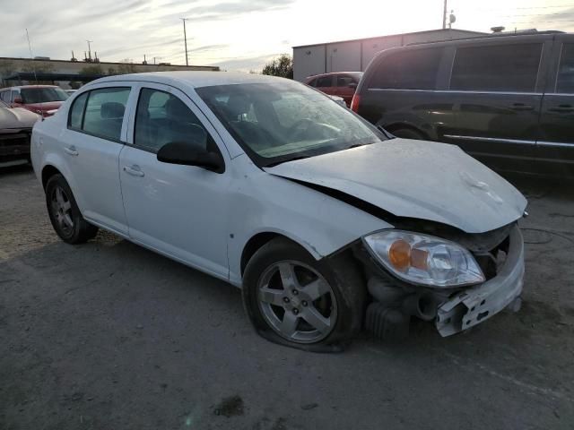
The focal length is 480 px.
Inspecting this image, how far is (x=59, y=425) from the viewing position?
7.92 feet

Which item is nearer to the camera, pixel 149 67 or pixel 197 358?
pixel 197 358

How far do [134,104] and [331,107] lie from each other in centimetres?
161

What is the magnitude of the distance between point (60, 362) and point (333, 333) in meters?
1.65

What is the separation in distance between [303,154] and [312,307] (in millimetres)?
1019

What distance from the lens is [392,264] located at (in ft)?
8.09

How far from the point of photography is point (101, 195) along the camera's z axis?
4223 mm

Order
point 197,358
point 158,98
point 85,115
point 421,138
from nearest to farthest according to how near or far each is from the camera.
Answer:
1. point 197,358
2. point 158,98
3. point 85,115
4. point 421,138

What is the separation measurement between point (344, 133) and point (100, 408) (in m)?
2.48

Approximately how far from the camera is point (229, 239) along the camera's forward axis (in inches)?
124

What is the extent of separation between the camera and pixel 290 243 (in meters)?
2.80

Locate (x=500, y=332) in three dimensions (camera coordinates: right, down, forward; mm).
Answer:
(1331, 737, 3029)

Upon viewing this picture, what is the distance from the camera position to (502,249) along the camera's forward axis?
3051 mm

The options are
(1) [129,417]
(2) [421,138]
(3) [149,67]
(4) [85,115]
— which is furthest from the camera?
(3) [149,67]

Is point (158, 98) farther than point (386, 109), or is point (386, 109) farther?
point (386, 109)

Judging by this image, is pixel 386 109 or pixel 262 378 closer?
pixel 262 378

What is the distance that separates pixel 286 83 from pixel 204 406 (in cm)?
270

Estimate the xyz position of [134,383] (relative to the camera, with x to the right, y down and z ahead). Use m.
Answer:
(-0.84, 0.94, 2.69)

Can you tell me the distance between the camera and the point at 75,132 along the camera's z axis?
4.58 meters

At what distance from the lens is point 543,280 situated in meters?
3.72

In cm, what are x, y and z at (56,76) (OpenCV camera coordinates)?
(-2051, -1231, 4306)

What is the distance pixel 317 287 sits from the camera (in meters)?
2.77

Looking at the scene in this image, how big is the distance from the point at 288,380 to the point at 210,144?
1575 millimetres
